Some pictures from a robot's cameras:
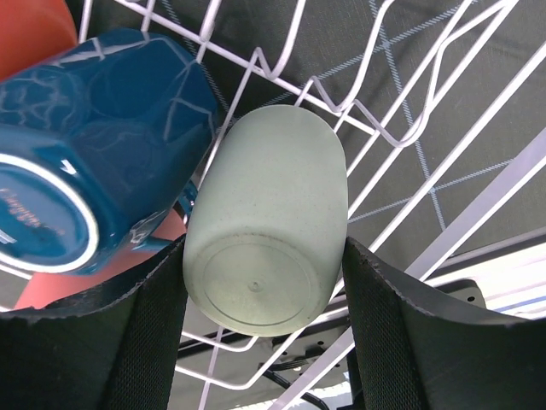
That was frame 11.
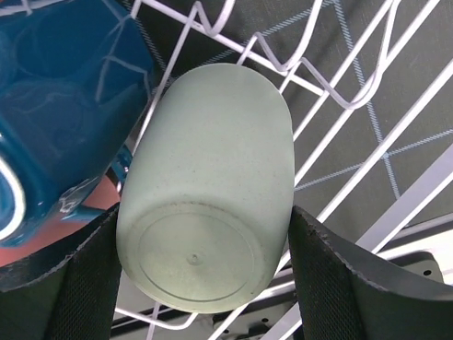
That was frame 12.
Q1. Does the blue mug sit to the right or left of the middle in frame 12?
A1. left

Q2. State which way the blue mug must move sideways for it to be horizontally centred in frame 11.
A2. right

